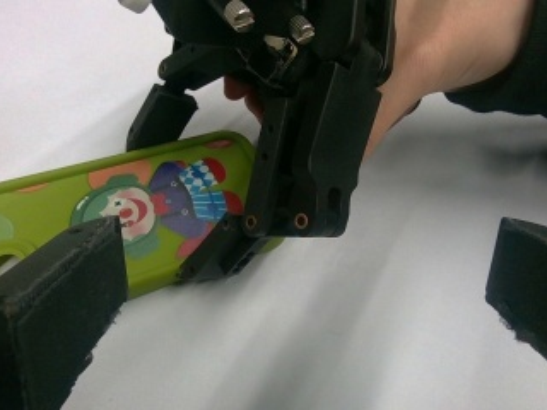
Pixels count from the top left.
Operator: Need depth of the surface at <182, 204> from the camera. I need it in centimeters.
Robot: 18 centimeters
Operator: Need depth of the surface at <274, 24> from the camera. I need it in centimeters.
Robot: 12 centimeters
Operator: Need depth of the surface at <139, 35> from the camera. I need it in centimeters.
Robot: 28 centimeters
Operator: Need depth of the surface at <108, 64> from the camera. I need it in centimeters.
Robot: 26 centimeters
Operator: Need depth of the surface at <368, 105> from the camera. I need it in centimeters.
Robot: 13 centimeters
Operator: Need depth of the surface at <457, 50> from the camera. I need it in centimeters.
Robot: 16 centimeters
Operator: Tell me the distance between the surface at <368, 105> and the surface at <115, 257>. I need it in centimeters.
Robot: 9 centimeters
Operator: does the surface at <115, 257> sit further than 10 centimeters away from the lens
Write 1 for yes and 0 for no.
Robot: 0
